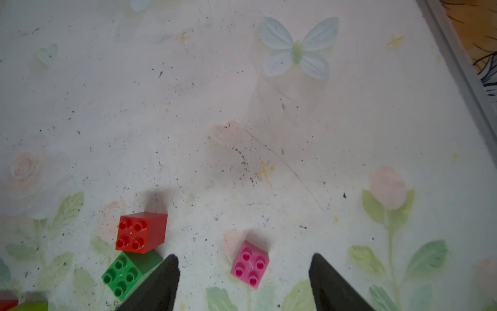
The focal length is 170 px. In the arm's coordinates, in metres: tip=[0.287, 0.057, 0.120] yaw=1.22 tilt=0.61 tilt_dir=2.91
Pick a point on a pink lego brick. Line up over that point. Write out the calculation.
Pink lego brick: pixel (251, 262)
Spot straight below the gripper: (252, 222)
Offset right in the picture ≈ -0.002 m
Offset up in the picture ≈ -0.036 m
Picture right, in the arm's axes = (cos(yaw), sin(yaw)) = (cos(1.22), sin(1.22)) = (0.344, 0.939)
Picture up, in the arm's axes = (-sin(yaw), cos(yaw)) = (-0.939, 0.344)
Move = offset right × picture right + offset up × picture up = -0.002 × (0.344, 0.939) + (-0.036) × (-0.939, 0.344) = (0.033, -0.014) m
Goal = tip + move = (0.287, 0.057) + (0.033, -0.014) = (0.320, 0.043) m
Distance to move = √(0.033² + (-0.014)²) = 0.036 m
Lined up already (within 0.02 m)? 0.036 ≥ 0.02, so no
